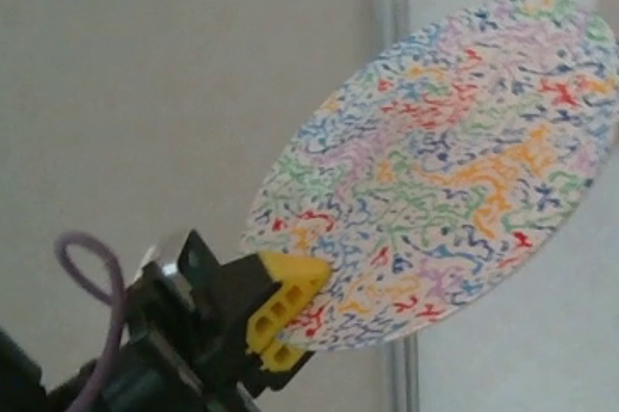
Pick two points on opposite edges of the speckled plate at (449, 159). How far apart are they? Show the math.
True size ≈ 19.3 cm
Opposite edges: (320, 258), (614, 37)
Apparent size = √((614 - 320)² + (258 - 37)²) = 368 px
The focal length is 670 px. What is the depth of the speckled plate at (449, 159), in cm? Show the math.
Distance from the camera = focal length × true size / apparent size = 670 × 19.3 / 368 = 35.1 cm
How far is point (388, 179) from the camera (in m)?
0.384
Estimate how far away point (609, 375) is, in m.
0.683
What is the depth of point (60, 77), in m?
0.600
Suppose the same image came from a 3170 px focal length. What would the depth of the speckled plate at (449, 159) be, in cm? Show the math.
Distance from the camera = focal length × true size / apparent size = 3170 × 19.3 / 368 = 166.3 cm
